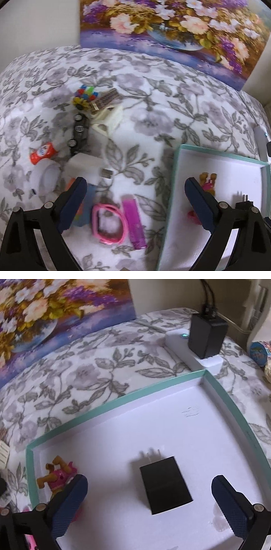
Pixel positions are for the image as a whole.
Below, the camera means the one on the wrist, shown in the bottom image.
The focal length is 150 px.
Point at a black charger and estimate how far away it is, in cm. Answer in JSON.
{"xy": [165, 484], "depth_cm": 13.6}
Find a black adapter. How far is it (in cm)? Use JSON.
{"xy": [206, 333], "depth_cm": 15.3}
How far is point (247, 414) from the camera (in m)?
0.186
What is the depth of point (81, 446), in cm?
18.9
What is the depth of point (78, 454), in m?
0.184
